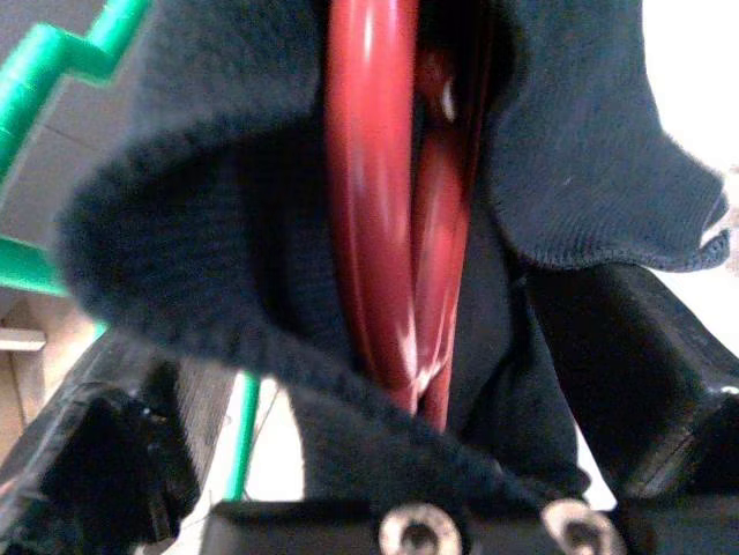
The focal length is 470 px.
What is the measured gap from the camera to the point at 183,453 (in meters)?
0.062

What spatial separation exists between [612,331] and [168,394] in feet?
0.201

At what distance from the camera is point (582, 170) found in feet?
0.241

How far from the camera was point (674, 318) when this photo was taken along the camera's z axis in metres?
0.061

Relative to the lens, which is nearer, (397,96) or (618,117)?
(397,96)

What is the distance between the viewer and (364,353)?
0.063 m

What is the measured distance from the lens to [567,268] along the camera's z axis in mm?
75

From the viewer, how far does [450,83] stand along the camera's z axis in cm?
6.6

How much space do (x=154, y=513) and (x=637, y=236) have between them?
84 mm

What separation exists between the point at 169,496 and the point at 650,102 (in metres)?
0.100

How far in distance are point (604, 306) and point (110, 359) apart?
69 millimetres

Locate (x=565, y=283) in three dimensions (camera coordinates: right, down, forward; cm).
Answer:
(3.3, 0.2, 7.7)

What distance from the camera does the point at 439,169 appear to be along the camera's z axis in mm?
69

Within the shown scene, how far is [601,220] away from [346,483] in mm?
56

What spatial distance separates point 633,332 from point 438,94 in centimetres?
4.3

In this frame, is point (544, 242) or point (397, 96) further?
point (544, 242)

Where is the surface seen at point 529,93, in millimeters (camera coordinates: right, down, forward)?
(22, -24, 63)

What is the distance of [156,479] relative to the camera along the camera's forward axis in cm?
6.2

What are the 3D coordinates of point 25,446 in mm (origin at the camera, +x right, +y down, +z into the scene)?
(-39, 20, 53)

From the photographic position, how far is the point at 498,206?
7.2 centimetres
